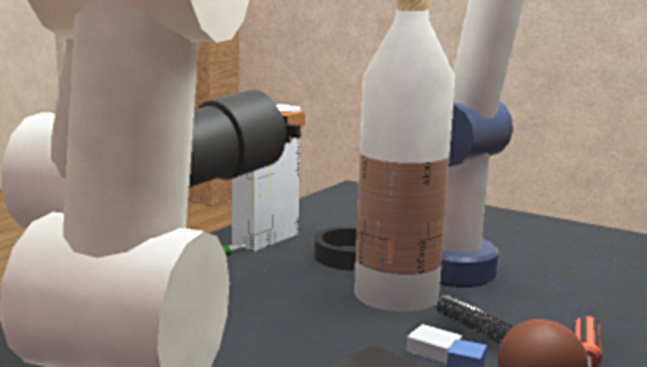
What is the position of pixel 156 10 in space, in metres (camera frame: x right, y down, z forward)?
(-0.100, -0.104, 0.454)

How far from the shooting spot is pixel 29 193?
2.015ft

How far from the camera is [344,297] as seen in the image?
2.694 feet

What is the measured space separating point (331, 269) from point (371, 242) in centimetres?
12.6

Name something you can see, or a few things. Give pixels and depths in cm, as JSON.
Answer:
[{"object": "ball", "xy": [542, 363], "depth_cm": 59.8}, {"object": "screwdriver", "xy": [590, 340], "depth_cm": 69.6}, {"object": "cube", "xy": [466, 363], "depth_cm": 65.1}, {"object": "bottle", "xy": [404, 164], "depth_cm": 75.4}]

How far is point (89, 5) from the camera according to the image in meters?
0.460

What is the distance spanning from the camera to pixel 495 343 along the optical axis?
73.2cm

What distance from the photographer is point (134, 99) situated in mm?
458

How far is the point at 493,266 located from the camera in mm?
870

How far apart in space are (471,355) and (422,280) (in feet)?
0.484

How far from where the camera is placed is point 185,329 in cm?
47.4

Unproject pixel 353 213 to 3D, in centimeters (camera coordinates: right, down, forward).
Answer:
(4.2, 4.4, 111.5)

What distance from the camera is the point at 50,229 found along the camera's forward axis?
1.600ft
